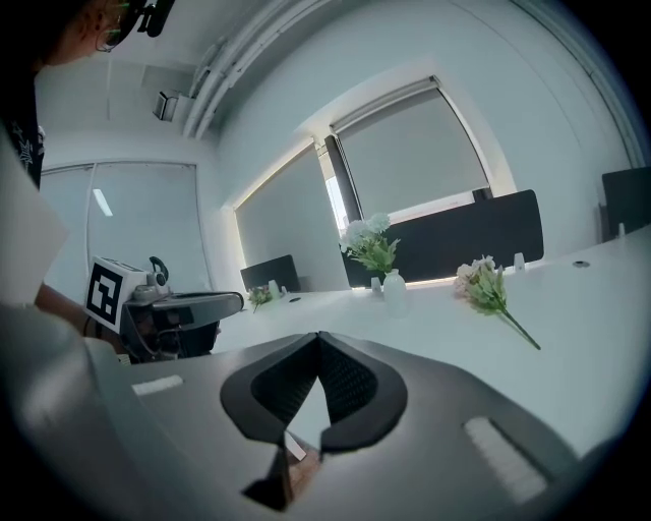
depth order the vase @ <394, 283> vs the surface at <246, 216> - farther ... surface at <246, 216>
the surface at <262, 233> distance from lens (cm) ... 134.2
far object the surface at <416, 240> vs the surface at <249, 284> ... surface at <249, 284>
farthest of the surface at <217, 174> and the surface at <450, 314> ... surface at <217, 174>
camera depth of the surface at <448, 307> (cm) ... 32.4
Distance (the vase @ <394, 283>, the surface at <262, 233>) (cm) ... 124.8
